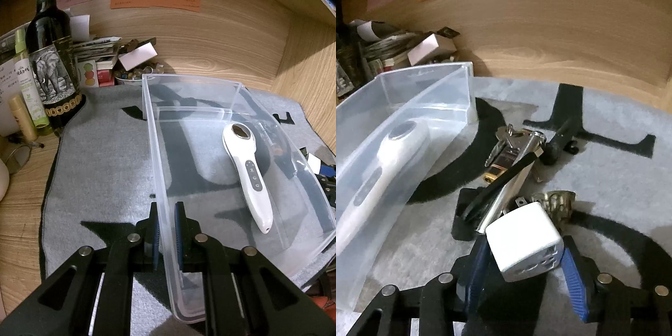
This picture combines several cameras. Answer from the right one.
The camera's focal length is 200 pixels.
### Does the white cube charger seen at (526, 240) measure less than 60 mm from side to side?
yep

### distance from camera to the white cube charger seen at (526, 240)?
About 99 mm.

